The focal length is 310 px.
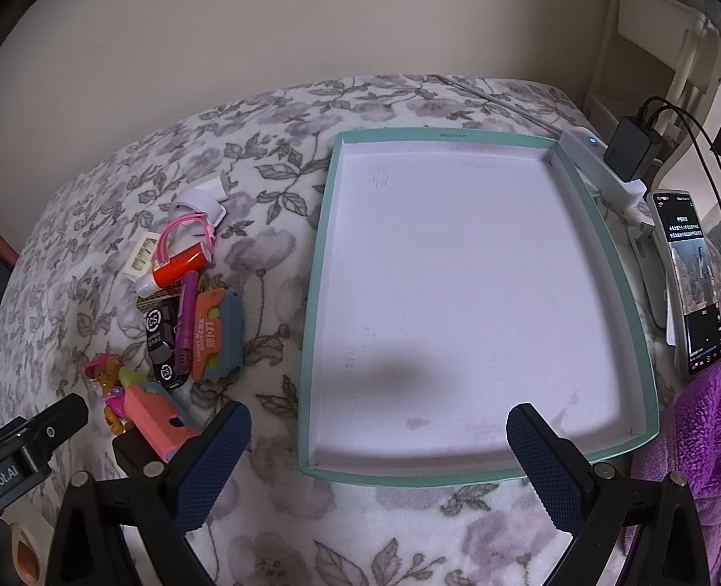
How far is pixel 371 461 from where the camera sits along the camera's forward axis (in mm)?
164

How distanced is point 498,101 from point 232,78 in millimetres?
437

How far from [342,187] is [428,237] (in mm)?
97

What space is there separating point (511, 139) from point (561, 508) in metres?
0.315

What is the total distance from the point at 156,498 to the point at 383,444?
14.1cm

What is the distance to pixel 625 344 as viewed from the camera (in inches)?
6.40

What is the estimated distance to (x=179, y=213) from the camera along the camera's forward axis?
0.906ft

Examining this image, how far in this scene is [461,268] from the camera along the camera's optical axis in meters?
0.219

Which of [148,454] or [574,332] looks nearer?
[148,454]

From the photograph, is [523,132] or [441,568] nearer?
[441,568]

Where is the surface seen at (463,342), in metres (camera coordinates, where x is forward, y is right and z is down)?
(0.192, 0.067, 0.032)

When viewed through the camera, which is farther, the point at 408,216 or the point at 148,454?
the point at 408,216

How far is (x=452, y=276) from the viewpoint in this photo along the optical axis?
0.708ft

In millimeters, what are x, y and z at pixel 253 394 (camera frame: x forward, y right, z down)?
(196, -74, 68)

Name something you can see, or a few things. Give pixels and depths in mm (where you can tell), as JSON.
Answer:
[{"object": "white power strip", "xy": [602, 171], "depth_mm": 236}, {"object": "teal tray", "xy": [316, 281], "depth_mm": 201}, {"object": "phone", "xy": [692, 281]}]

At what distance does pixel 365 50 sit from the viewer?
1.262ft

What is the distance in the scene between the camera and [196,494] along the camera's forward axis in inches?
2.46

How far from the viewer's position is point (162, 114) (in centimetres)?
44.9
